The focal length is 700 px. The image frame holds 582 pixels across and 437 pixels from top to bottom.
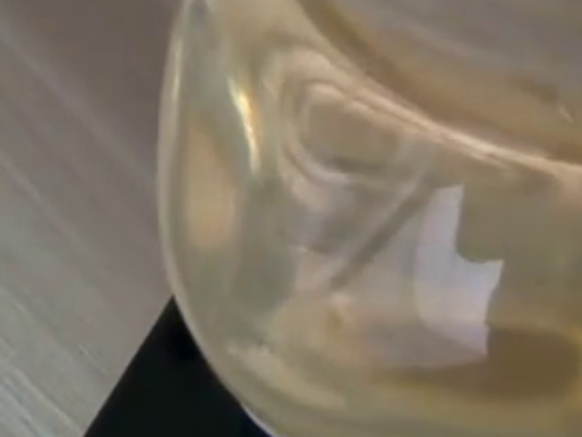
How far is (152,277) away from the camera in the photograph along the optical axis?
43.0cm

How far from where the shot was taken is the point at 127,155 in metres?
0.448

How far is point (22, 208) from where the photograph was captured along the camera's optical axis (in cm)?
40.1

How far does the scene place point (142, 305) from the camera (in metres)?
0.421

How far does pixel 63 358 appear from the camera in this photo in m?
0.386

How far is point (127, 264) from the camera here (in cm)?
42.4

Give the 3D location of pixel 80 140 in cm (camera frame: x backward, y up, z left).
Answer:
(-43.4, 4.6, 11.9)

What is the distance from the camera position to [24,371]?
374 mm

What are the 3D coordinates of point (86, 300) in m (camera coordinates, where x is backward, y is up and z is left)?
(-0.404, -0.043, 0.106)

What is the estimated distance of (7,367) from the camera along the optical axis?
1.215 feet

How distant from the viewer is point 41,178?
0.412 meters

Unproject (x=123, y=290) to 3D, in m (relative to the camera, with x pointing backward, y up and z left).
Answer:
(-0.417, -0.039, 0.090)
